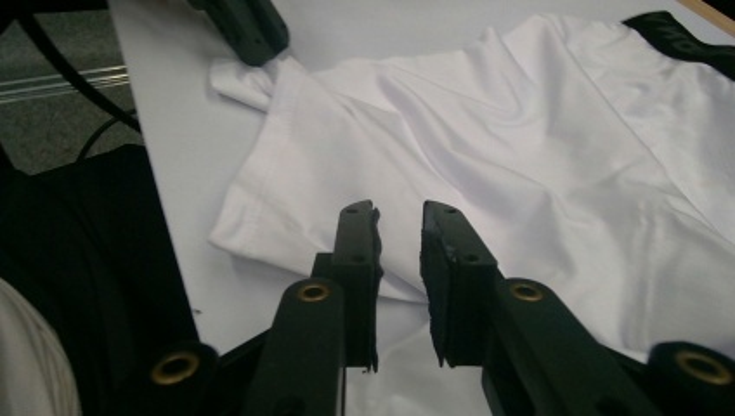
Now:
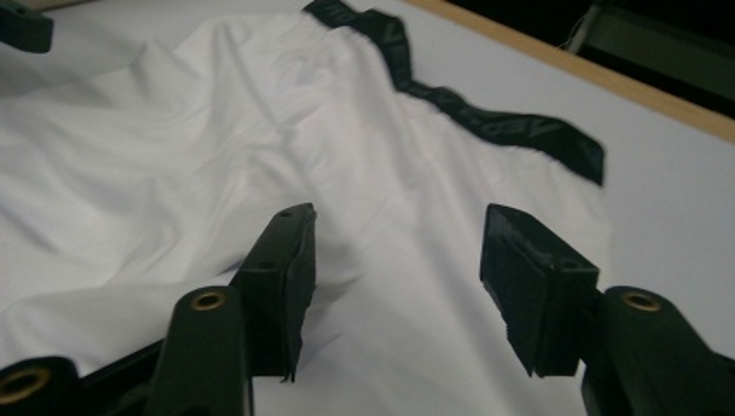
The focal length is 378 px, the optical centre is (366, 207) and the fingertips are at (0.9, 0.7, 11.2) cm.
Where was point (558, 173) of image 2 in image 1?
out of view
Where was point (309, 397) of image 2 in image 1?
out of view
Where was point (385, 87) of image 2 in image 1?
out of view
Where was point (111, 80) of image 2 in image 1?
[455, 61]
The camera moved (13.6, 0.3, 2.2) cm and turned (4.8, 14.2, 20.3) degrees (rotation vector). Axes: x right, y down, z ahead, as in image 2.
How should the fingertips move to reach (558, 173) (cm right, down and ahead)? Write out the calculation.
Match in image 1: out of view, so can't triangulate
Estimated depth ≈ 24.2 cm
Right of the camera = (x − centre x) × depth / focal length = (558 − 366) × 24.2 / 378 = 12.3 cm
Down from the camera = (y − centre y) × depth / focal length = (173 − 207) × 24.2 / 378 = -2.2 cm
Offset = (right, down, depth) − fingertips = (12.3, -2.2, 24.2) − (0.9, 0.7, 11.2) = (11.4, -2.9, 13.0) cm
Between the fingers? no
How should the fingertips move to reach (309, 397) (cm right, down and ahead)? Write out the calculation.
Match in image 1: out of view, so can't triangulate
Estimated depth ≈ 14.3 cm
Right of the camera = (x − centre x) × depth / focal length = (309 − 366) × 14.3 / 378 = -2.2 cm
Down from the camera = (y − centre y) × depth / focal length = (397 − 207) × 14.3 / 378 = 7.2 cm
Offset = (right, down, depth) − fingertips = (-2.2, 7.2, 14.3) − (0.9, 0.7, 11.2) = (-3.1, 6.5, 3.1) cm
Between the fingers? no
